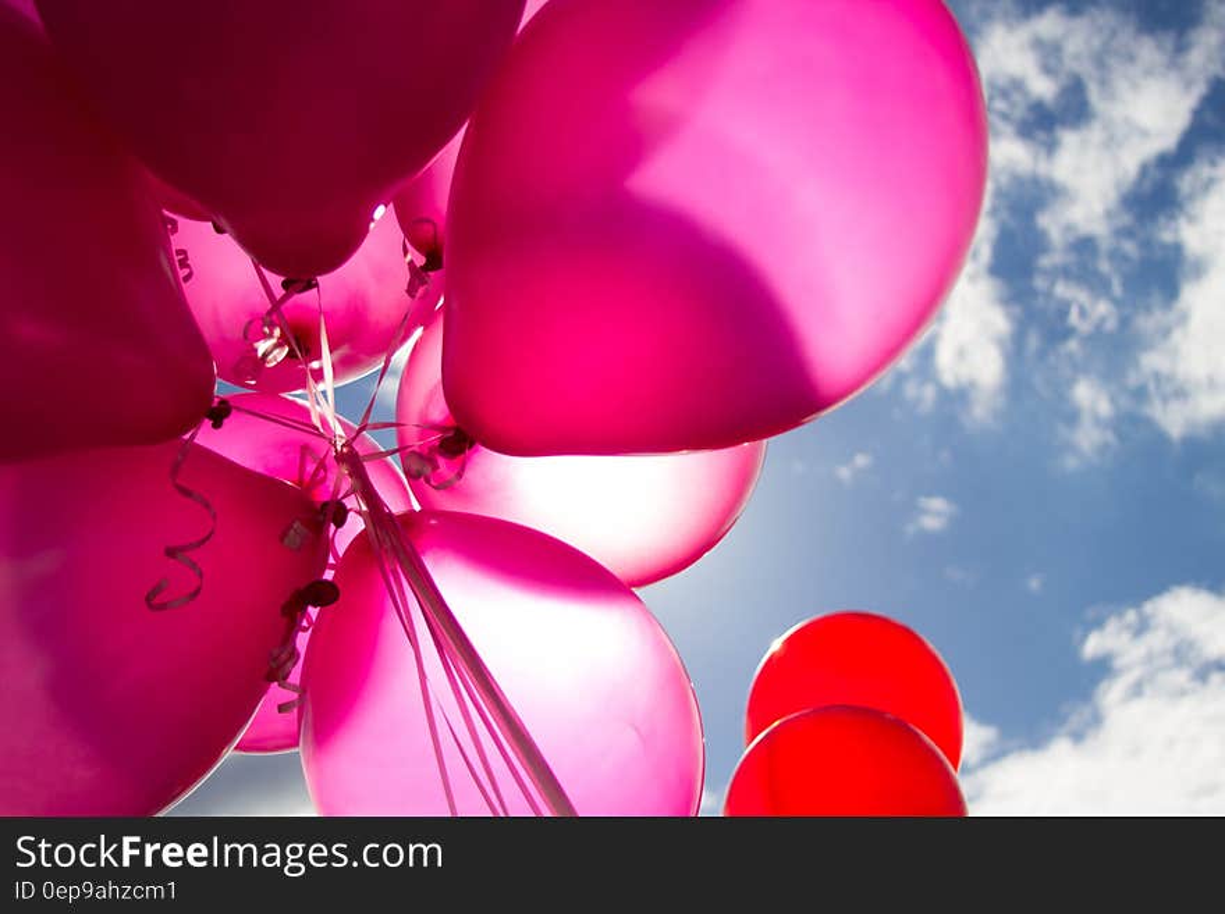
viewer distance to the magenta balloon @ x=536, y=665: 1059 mm
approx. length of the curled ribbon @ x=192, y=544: 136 mm
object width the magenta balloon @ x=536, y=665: 264 mm
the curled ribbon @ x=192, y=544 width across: 32 mm
